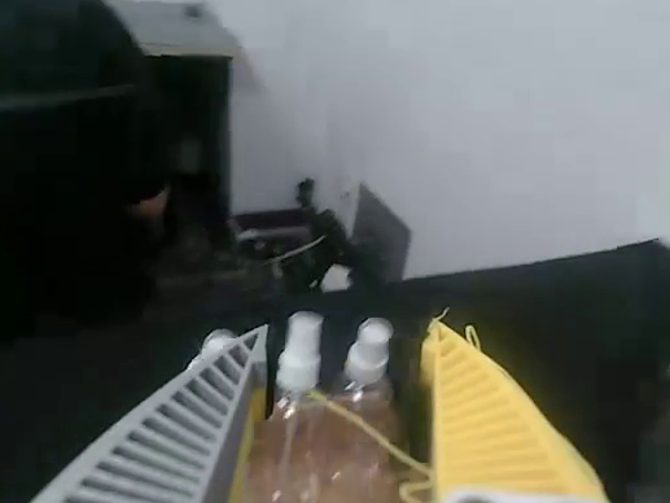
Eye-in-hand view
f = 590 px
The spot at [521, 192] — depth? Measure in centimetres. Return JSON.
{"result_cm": 104.4}
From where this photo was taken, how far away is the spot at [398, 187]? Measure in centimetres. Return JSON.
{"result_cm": 146.7}
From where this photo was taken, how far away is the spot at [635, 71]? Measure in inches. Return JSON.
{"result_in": 30.6}
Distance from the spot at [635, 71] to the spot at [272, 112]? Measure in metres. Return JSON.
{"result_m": 1.319}
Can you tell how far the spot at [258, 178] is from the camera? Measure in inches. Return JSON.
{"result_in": 90.6}
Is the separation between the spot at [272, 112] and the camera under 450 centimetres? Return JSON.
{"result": true}
